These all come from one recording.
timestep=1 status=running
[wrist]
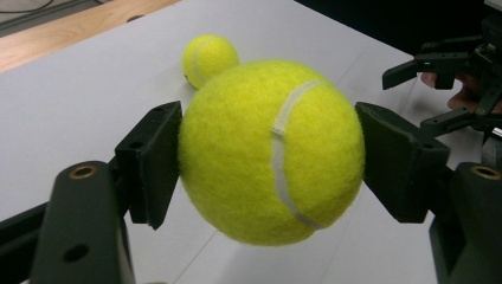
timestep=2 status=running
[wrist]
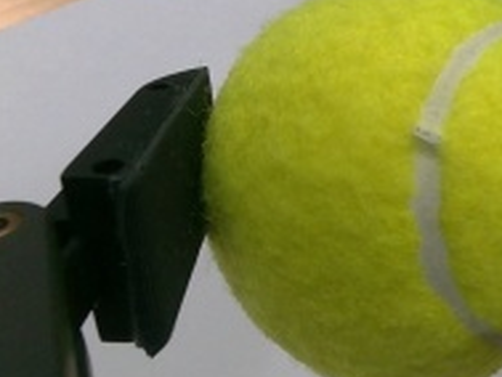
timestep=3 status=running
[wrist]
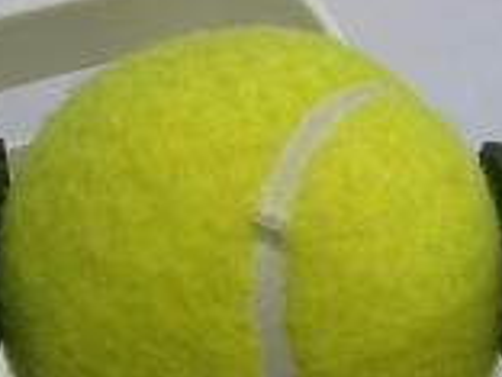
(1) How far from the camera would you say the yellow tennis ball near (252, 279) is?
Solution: 0.076 m
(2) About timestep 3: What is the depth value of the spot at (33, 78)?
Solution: 0.144 m
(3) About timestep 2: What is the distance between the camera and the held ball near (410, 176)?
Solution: 0.074 m
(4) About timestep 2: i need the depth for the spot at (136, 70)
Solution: 0.359 m
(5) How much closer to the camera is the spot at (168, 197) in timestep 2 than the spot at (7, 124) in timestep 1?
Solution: 0.160 m
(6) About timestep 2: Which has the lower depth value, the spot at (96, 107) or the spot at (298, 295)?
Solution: the spot at (298, 295)
